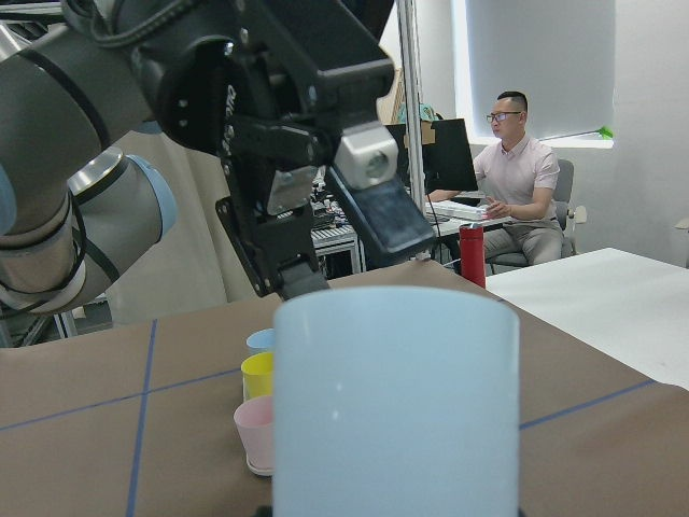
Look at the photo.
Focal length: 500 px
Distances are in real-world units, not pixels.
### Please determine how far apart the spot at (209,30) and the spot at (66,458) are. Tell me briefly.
It's about 78.0 centimetres.

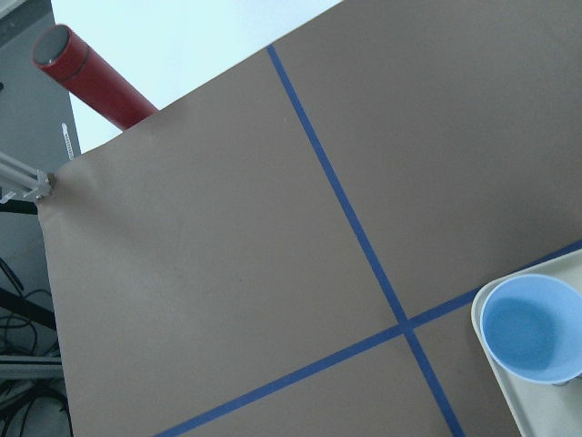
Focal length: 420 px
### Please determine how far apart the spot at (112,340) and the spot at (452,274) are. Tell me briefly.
It's about 39.5 centimetres.

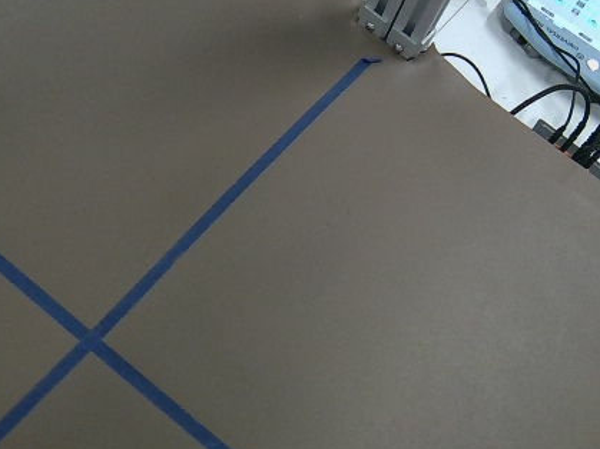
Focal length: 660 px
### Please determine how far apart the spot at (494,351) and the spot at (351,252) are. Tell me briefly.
It's about 13.4 centimetres.

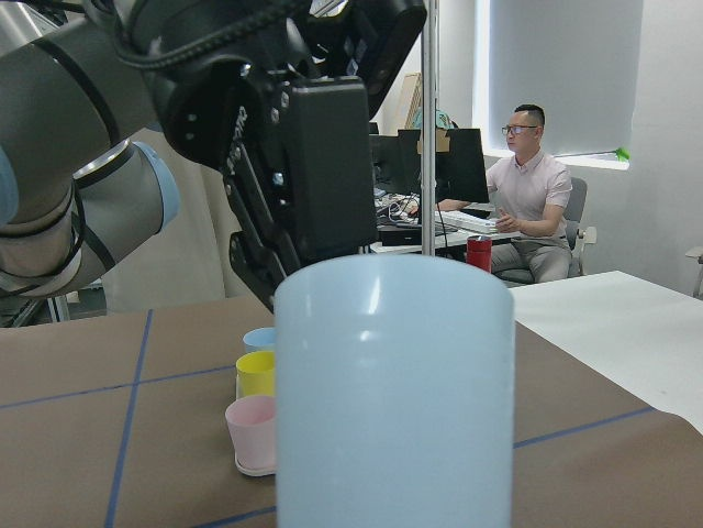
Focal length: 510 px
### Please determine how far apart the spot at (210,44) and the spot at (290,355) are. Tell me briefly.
It's about 14.4 centimetres.

